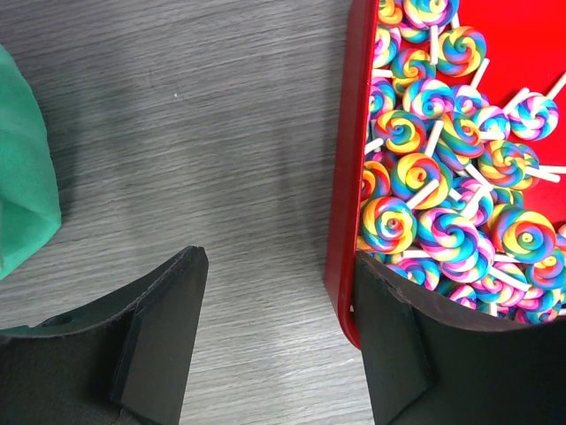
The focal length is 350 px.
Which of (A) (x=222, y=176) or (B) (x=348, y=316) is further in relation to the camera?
(A) (x=222, y=176)

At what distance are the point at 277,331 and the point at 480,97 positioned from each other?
0.168 m

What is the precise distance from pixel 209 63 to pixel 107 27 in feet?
0.193

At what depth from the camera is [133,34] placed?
0.188 meters

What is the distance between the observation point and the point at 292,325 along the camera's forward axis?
7.83 inches

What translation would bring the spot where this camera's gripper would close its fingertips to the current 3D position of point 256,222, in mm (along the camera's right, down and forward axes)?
(-12, -14, 46)

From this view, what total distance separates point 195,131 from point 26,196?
85 millimetres

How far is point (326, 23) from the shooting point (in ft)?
0.616

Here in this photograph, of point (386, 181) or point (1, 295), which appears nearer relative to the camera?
point (386, 181)

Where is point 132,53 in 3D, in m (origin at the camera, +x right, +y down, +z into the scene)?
(-0.083, -0.088, 0.189)

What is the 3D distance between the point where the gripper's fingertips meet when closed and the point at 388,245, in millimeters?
52

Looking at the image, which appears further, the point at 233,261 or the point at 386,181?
the point at 233,261

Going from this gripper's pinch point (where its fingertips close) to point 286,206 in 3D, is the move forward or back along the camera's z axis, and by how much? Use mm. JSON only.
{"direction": "forward", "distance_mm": 45}

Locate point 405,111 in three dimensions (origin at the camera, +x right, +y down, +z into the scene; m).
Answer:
(0.061, -0.052, 0.175)

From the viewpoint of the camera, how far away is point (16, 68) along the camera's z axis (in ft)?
0.484

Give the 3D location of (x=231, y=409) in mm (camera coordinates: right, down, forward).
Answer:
(-31, 114, 202)

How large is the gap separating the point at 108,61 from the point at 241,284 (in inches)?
5.67

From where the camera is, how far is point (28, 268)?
0.197 m

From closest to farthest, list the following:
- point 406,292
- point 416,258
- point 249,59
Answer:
point 406,292 → point 416,258 → point 249,59

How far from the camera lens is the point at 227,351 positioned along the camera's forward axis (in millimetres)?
200

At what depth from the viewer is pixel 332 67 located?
0.621 ft

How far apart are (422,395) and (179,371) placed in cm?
7.6

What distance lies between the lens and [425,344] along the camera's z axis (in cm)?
7.3

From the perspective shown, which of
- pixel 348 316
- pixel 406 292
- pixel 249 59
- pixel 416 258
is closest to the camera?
pixel 406 292

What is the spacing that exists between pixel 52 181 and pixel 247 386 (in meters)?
0.151

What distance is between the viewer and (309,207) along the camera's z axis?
194 millimetres

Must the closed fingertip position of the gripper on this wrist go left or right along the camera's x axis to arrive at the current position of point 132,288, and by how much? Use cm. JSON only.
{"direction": "left", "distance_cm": 3.9}
